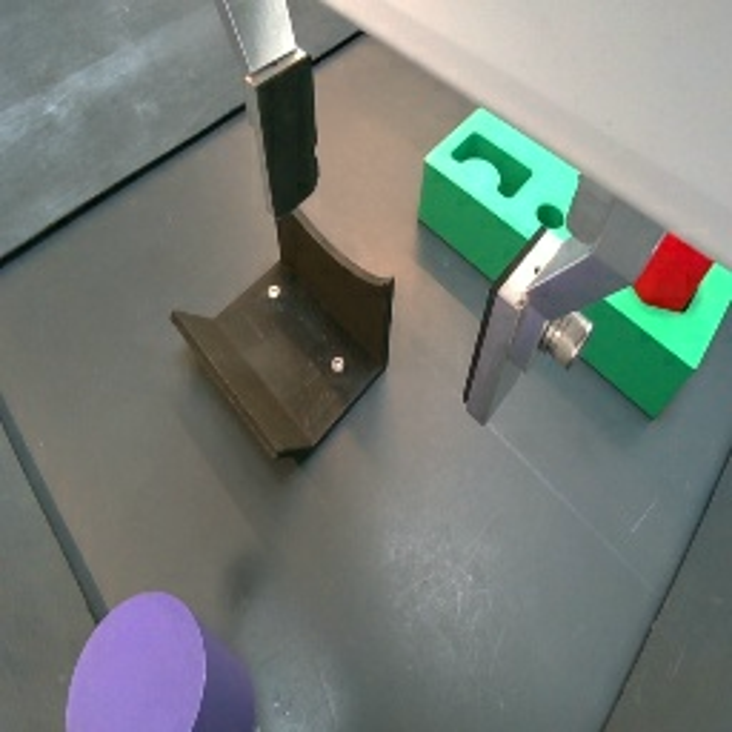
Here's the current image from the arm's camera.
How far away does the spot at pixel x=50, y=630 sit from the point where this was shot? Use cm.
23.9 cm
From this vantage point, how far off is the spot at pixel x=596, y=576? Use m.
0.278 m
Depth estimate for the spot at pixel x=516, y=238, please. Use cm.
34.2 cm
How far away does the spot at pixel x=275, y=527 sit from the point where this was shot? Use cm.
29.2 cm
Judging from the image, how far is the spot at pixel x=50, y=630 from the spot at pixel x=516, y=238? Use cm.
35.6 cm
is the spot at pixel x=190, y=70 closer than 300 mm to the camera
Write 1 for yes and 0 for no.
0
